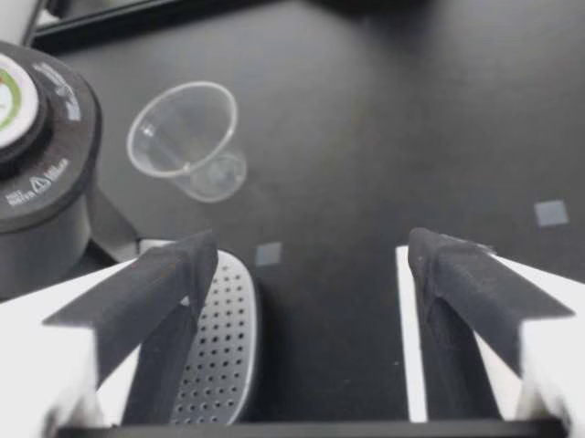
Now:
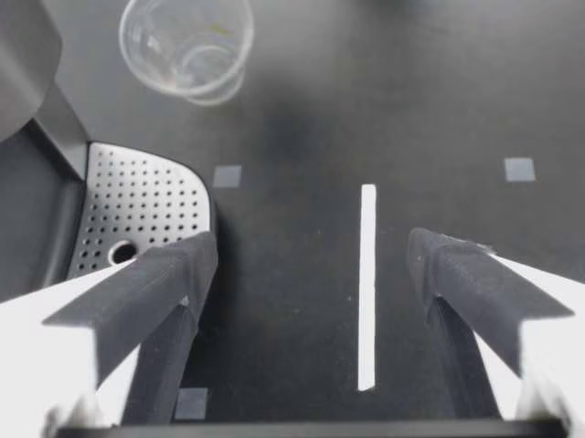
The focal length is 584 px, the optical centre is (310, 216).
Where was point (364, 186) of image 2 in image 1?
[397, 248]
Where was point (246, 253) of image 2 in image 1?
[293, 327]
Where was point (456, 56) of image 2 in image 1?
[474, 106]
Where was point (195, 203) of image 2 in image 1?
[239, 288]
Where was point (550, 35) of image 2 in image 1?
[565, 71]
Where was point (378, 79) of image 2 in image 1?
[401, 139]
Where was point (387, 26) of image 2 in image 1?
[403, 85]
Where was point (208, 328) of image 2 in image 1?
[265, 406]
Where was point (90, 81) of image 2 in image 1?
[134, 176]
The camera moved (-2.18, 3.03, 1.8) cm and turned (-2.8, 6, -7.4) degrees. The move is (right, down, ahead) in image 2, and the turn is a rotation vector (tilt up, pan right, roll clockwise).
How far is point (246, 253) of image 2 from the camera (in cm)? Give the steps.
Match in image 1: (293, 327)
Lens distortion: small
Without the rotation = (293, 327) rotated by (2.8, -6, 7.4) degrees = (220, 292)
Parallax in y = 292 - 253 = 39 px
Pixels from centre = 292 - 216 = 76 px
Depth = (focal length * move down - pixels from centre * move ahead) / parallax = (584 * 3.03 - 76 * 1.8) / 39 = (1769.52 - 136.8) / 39 = 1632.72 / 39 = 41.9 cm
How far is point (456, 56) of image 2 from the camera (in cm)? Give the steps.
Match in image 1: (474, 106)
Lens distortion: small
Without the rotation = (474, 106) rotated by (2.8, -6, 7.4) degrees = (425, 97)
Parallax in y = 97 - 56 = 41 px
Pixels from centre = 97 - 216 = -119 px
Depth = (focal length * move down - pixels from centre * move ahead) / parallax = (584 * 3.03 - (-119) * 1.8) / 41 = (1769.52 - (-214.2)) / 41 = 1983.72 / 41 = 48.4 cm
